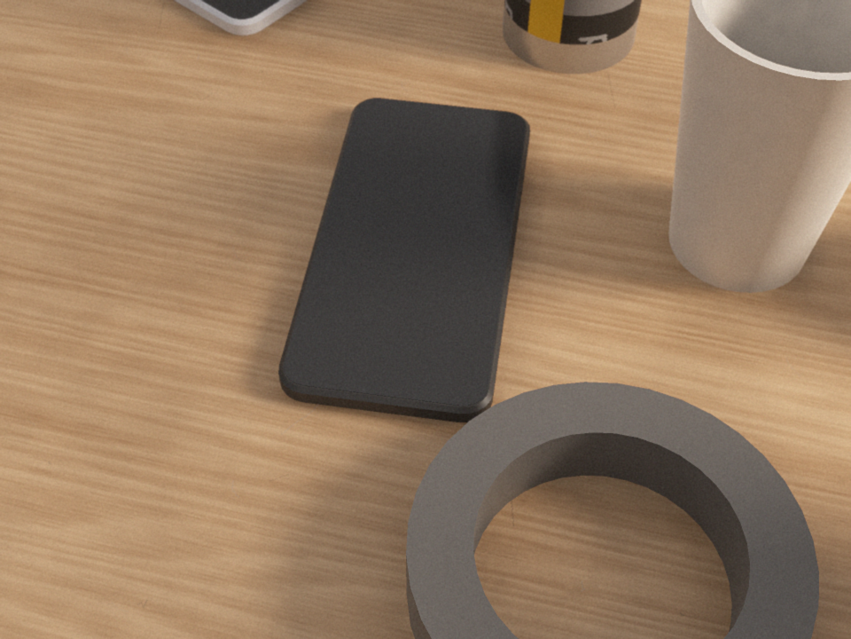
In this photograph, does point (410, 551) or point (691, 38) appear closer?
point (410, 551)

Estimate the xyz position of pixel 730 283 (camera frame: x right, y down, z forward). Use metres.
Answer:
(0.107, -0.013, 0.415)

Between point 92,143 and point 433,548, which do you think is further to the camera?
point 92,143

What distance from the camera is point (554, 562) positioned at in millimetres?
351

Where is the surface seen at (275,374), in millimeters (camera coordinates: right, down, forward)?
(-50, 18, 393)

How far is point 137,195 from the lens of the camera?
0.446m

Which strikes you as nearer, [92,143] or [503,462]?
[503,462]

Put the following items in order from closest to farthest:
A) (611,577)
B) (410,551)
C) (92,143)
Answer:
(410,551) < (611,577) < (92,143)

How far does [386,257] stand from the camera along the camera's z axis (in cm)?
41.6

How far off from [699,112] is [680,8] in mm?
172

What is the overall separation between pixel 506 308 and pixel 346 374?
0.065 metres

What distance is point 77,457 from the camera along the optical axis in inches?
14.66

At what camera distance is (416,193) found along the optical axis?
1.430ft

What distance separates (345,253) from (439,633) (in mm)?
153

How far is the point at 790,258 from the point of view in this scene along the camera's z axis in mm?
404

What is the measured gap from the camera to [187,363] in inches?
15.59

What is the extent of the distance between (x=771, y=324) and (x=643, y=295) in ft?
0.147

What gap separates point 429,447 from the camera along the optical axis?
1.233 ft

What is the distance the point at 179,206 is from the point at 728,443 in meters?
0.219

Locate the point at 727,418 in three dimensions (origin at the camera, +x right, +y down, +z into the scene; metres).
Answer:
(0.098, 0.032, 0.384)

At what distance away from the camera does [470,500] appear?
1.102ft

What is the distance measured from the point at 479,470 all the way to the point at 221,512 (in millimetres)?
81

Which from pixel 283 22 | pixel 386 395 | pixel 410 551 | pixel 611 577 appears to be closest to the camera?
pixel 410 551
